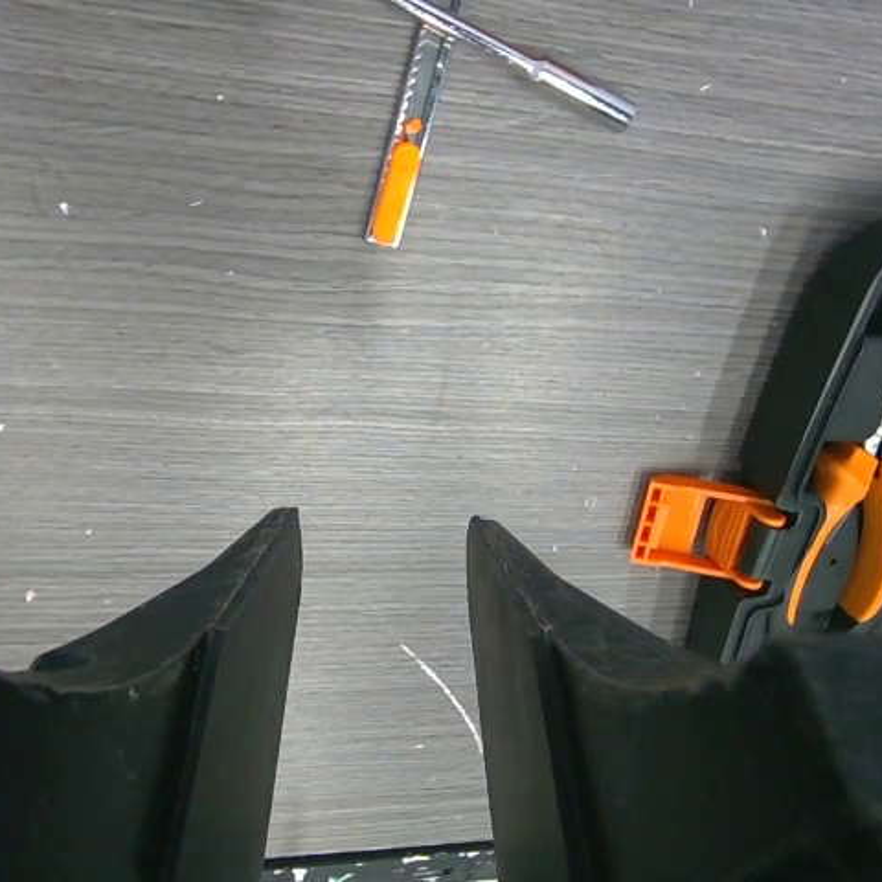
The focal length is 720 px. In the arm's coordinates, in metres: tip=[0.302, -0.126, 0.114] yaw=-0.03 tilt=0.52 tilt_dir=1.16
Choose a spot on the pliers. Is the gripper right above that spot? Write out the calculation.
Pliers: pixel (879, 473)
Going straight down, the gripper lands at: (323, 380)
Gap right in the picture ≈ 0.206 m
Gap up in the picture ≈ -0.040 m
Picture right, in the arm's axes = (cos(yaw), sin(yaw)) = (cos(-0.03), sin(-0.03)) = (1.000, -0.030)
Picture up, in the arm's axes = (-sin(yaw), cos(yaw)) = (0.030, 1.000)
Move = gap right × picture right + gap up × picture up = 0.206 × (1.000, -0.030) + (-0.040) × (0.030, 1.000) = (0.205, -0.046) m
Target = tip + move = (0.302, -0.126) + (0.205, -0.046) = (0.507, -0.172) m
Length of the move = √(0.205² + (-0.046)²) = 0.210 m
Lined up (within 0.02 m)? 0.210 ≥ 0.02, so no
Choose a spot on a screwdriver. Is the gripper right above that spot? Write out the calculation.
Screwdriver: pixel (614, 105)
Going straight down, the gripper lands at: (323, 380)
Gap right in the picture ≈ 0.091 m
Gap up in the picture ≈ 0.085 m
Picture right, in the arm's axes = (cos(yaw), sin(yaw)) = (cos(-0.03), sin(-0.03)) = (1.000, -0.030)
Picture up, in the arm's axes = (-sin(yaw), cos(yaw)) = (0.030, 1.000)
Move = gap right × picture right + gap up × picture up = 0.091 × (1.000, -0.030) + 0.085 × (0.030, 1.000) = (0.094, 0.082) m
Target = tip + move = (0.302, -0.126) + (0.094, 0.082) = (0.396, -0.044) m
Length of the move = √(0.094² + 0.082²) = 0.125 m
Lined up (within 0.02 m)? 0.125 ≥ 0.02, so no
